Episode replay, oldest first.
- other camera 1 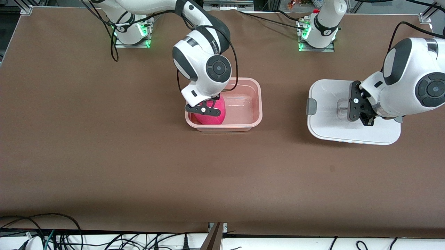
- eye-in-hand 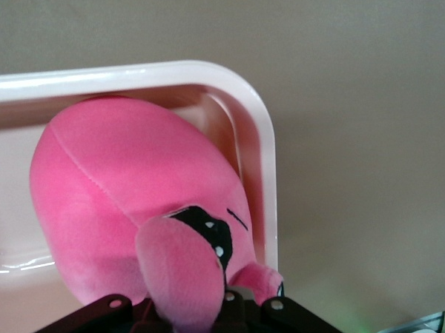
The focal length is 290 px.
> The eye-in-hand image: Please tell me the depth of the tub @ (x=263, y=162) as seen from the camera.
about 8.3 inches
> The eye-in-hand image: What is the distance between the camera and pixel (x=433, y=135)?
about 17.1 inches
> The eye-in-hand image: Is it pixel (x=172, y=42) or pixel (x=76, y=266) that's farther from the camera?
pixel (x=172, y=42)
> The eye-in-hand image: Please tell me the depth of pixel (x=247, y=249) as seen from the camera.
about 7.2 inches
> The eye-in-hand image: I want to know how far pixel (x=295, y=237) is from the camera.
about 16.7 inches
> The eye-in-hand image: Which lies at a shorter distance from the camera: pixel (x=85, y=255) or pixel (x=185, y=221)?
pixel (x=185, y=221)
